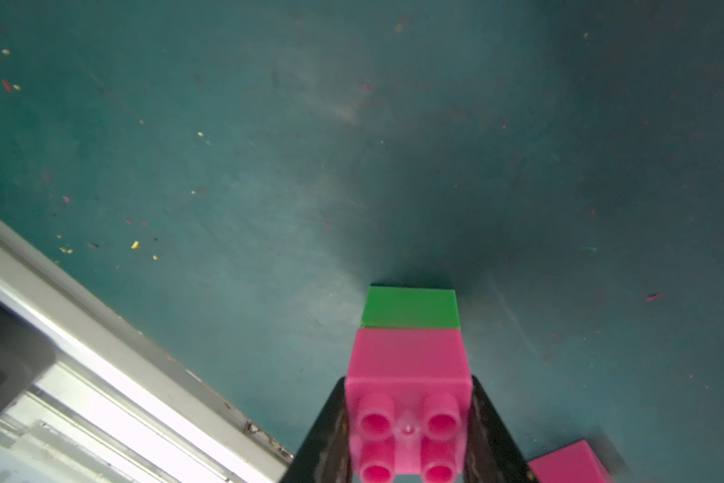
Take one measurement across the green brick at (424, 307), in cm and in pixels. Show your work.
Actual size: about 3.1 cm
Edges: (364, 306), (458, 308)
Size in pixels = sqrt((458 - 364)^2 + (308 - 306)^2) = 94 px
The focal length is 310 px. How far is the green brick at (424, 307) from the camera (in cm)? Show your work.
Depth = focal length * actual size / size in pixels = 310 * 3.1 / 94 = 10.2 cm
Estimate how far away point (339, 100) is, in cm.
9.4
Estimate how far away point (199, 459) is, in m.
0.156
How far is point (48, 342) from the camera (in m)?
0.128
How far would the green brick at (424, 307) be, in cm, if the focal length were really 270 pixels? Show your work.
Depth = focal length * actual size / size in pixels = 270 * 3.1 / 94 = 8.9 cm
